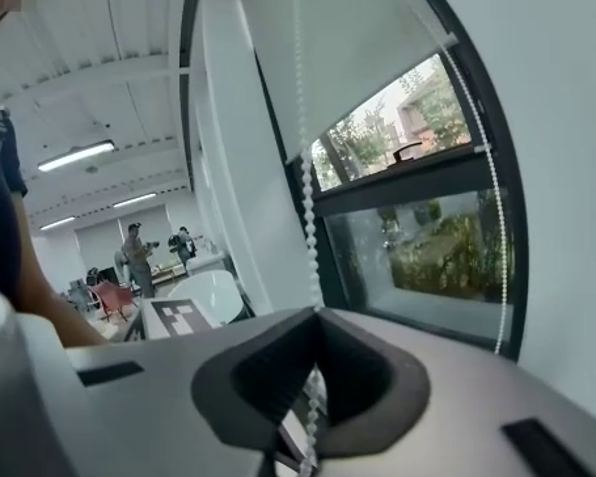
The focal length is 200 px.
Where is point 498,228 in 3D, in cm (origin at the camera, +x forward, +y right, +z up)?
(39.2, 55.6, 0.9)

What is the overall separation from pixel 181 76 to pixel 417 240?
248.5 cm

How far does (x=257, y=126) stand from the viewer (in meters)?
0.774

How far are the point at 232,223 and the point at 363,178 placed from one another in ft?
4.193

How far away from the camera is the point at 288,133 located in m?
0.746

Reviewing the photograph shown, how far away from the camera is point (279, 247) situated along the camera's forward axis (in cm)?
84.2

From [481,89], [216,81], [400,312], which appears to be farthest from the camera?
[400,312]

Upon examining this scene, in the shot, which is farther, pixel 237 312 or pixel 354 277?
pixel 237 312

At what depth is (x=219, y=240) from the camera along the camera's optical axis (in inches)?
118.02

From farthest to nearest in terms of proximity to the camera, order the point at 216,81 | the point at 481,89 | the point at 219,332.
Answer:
the point at 216,81 > the point at 481,89 > the point at 219,332

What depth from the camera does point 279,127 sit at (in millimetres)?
793

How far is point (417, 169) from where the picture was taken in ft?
1.261

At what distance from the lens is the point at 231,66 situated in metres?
0.695

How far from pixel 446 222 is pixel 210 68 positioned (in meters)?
1.138

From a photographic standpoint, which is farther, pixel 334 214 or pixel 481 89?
pixel 334 214

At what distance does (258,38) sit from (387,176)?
0.905 meters

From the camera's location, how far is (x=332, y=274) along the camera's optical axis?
36.79 inches

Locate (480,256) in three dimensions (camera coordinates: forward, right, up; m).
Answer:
(0.473, 0.564, -0.074)

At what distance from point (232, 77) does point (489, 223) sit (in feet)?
3.728

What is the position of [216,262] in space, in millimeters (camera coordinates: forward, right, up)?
(2531, -1058, -327)

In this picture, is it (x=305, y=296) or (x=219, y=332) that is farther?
(x=305, y=296)

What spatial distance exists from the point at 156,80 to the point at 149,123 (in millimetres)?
963

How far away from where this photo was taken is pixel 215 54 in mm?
657
